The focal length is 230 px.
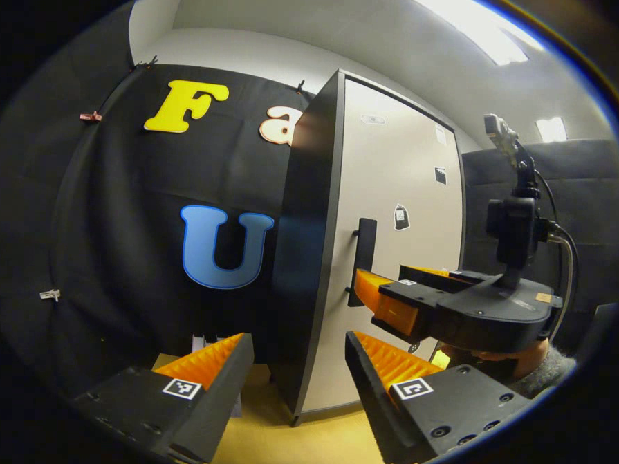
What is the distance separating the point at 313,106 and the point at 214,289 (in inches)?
27.78

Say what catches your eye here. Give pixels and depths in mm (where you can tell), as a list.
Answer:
- grey sleeve (549,365)
- handle (366,261): 317 mm
- wooden tabletop (272,441)

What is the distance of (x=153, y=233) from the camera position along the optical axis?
0.597 meters

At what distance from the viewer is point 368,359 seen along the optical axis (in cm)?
10.5

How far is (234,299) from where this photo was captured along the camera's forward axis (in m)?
0.710

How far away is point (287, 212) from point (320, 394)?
1.621 ft

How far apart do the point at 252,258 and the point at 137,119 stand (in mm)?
773

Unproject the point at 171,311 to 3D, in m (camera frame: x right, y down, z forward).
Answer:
(-0.469, 0.313, 0.606)

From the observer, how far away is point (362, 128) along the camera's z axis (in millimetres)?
361

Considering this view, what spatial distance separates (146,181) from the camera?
0.586 meters

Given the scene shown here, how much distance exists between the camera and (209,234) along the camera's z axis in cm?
68.8

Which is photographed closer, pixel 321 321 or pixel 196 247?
pixel 321 321

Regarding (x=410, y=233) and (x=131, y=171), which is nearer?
(x=410, y=233)

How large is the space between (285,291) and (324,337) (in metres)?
0.180

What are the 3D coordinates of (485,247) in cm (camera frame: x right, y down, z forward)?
(103.6, 11.0, 99.9)

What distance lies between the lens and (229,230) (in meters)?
0.718

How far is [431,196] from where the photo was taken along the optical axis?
41.5 cm

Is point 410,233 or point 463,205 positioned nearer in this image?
point 410,233
